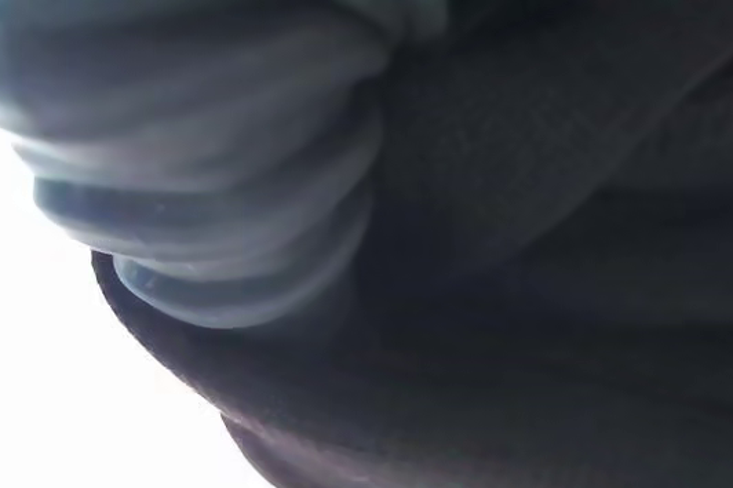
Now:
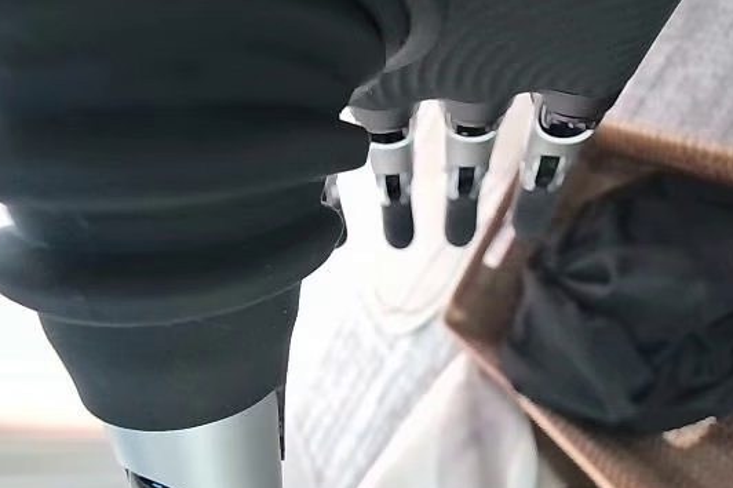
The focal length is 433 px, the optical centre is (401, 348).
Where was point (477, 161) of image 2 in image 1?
moved
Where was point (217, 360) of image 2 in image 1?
on the gripper
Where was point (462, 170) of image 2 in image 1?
moved
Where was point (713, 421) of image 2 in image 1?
out of view
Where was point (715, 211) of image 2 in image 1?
out of view
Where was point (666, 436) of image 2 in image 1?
out of view
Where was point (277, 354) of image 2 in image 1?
on the gripper
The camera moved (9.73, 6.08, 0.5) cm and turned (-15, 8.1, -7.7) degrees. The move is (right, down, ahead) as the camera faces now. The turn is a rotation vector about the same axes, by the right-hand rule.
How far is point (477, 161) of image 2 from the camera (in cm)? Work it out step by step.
In image 1: it moved, so can't triangulate
Depth by eye ~ 14.0 cm
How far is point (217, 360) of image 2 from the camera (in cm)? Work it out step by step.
In image 1: it moves with the camera, so can't triangulate
Depth by eye ~ 6.0 cm
